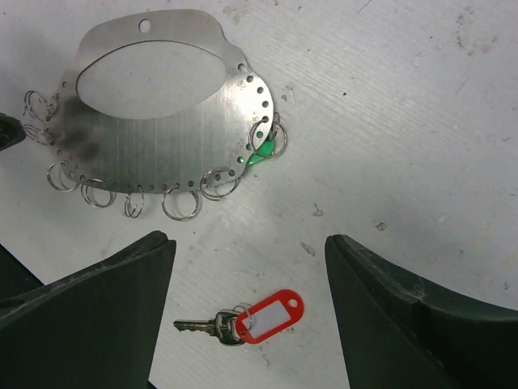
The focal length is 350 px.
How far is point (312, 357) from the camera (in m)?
0.223
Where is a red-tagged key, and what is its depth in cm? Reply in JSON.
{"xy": [278, 312], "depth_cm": 22.3}
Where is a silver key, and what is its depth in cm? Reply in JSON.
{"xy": [218, 327], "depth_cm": 23.7}
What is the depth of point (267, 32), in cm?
21.0
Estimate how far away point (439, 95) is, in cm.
18.8
